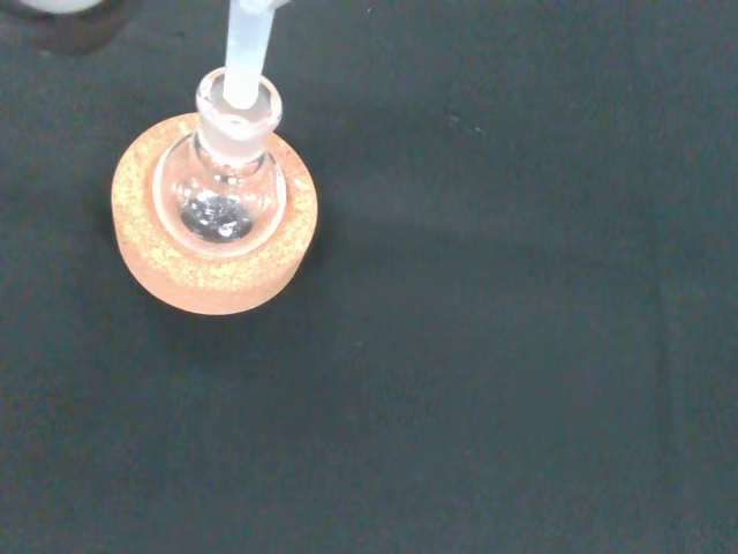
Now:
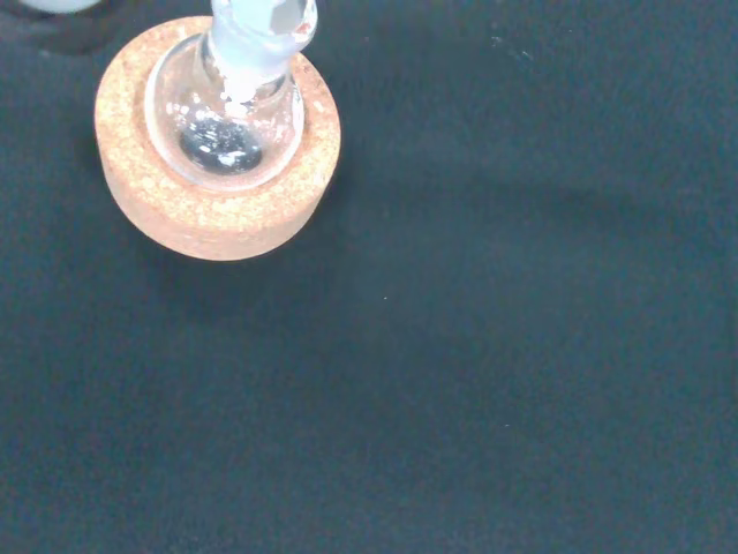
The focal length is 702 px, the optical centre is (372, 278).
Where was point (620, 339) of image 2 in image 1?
[566, 376]
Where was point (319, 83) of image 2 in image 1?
[299, 164]
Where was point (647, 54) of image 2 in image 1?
[585, 127]
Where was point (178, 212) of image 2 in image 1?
[181, 277]
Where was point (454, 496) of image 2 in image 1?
[422, 516]
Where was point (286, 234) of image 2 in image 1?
[273, 292]
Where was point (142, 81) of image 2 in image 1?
[151, 168]
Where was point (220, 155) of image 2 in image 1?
[216, 226]
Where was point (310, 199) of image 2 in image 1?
[292, 262]
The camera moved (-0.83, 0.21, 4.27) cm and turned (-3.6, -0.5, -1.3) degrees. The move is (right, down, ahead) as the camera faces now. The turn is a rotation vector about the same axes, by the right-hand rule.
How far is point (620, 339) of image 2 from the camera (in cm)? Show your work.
Same point in image 1: (566, 376)
Lens distortion: small
With the camera's turn undone = (566, 376) rotated by (3.6, 0.5, 1.3) degrees = (569, 336)
Shift in x = 569 - 620 = -51 px
Pixels from centre = 569 - 372 = 197 px
Depth = (focal length * move right - pixels from centre * move ahead) / shift = (702 * (-0.83) - 197 * 4.27) / (-51) = (-582.66 - 841.19) / (-51) = -1423.85 / (-51) = 27.9 cm
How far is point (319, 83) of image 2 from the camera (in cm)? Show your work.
Same point in image 1: (299, 164)
Lens distortion: small
With the camera's turn undone = (299, 164) rotated by (3.6, 0.5, 1.3) degrees = (307, 117)
Shift in y = 117 - 83 = 34 px
Pixels from centre = 117 - 278 = -161 px
Depth = (focal length * move down - pixels from centre * move ahead) / shift = (702 * 0.21 - (-161) * 4.27) / 34 = (147.42 - (-687.47)) / 34 = 834.89 / 34 = 24.6 cm
